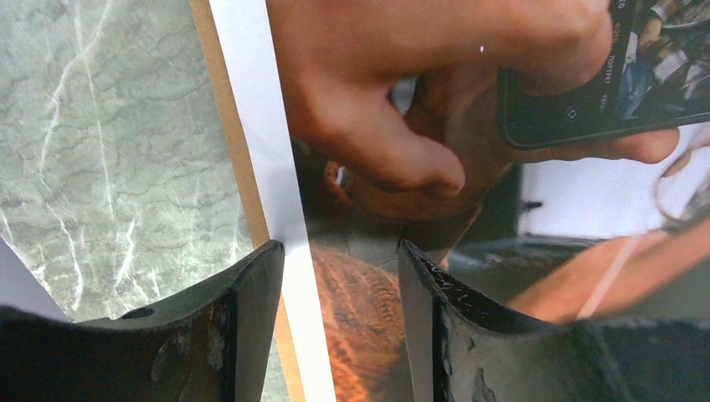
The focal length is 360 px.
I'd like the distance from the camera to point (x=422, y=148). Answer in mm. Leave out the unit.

129

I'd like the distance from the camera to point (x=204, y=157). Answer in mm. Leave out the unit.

134

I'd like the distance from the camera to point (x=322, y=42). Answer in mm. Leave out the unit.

112

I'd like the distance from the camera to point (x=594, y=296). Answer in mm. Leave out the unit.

164

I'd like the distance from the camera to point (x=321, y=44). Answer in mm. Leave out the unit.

112

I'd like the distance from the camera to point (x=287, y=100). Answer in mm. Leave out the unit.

121

